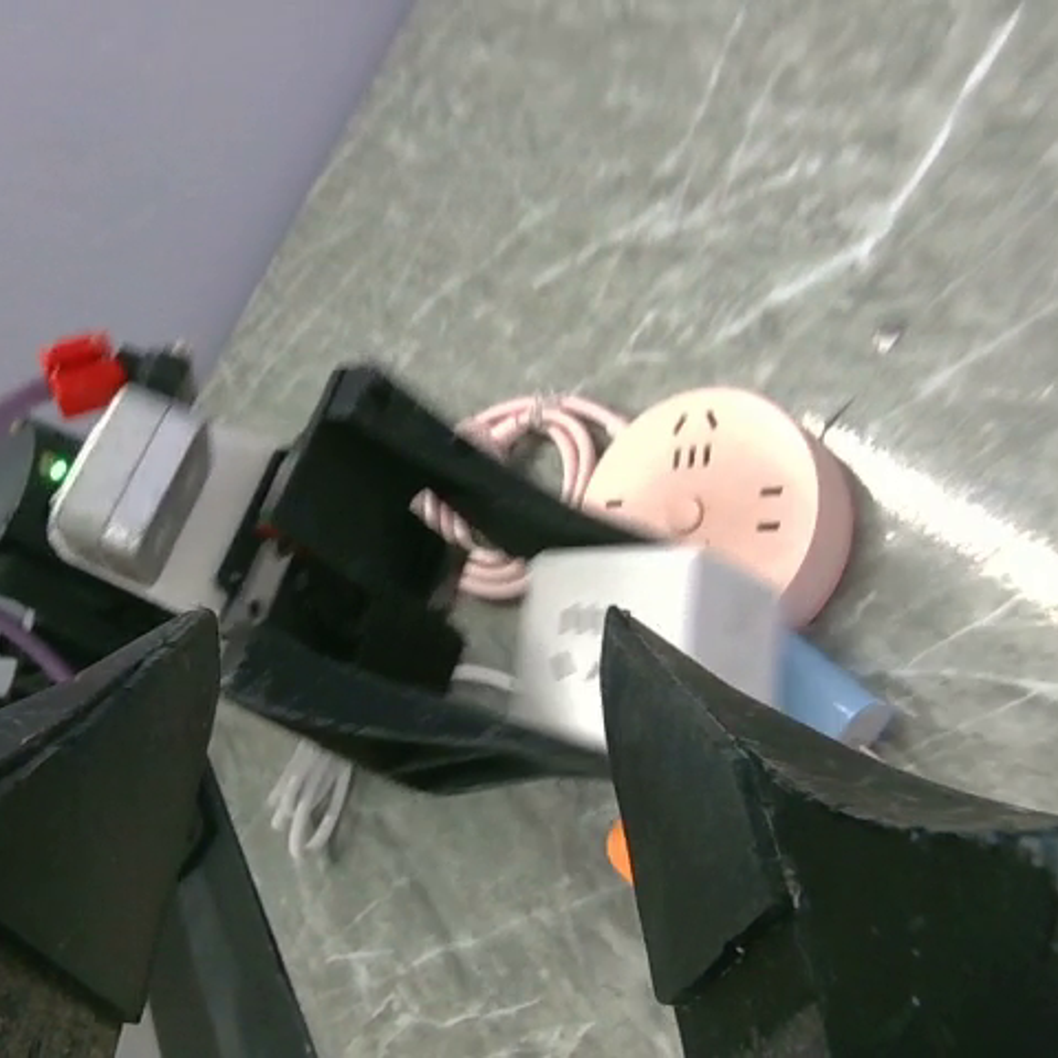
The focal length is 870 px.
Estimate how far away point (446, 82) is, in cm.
59.1
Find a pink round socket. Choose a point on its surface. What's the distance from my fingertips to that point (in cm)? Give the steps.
Where the fingertips would meet: pixel (403, 631), depth ≈ 14.9 cm
Pink round socket: pixel (715, 468), depth ≈ 31.8 cm
Ahead = object depth - fingertip depth = 31.8 - 14.9 = 16.9 cm
Right of the fingertips ≈ 10.8 cm
Down from the fingertips ≈ -3.9 cm
Total distance = √(ahead² + right² + down²) = √(16.9² + 10.8² + (-3.9)²) = 20.4 cm
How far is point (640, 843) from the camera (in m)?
0.12
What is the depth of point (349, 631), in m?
0.28
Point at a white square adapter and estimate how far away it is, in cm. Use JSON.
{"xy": [710, 607], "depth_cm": 24.5}
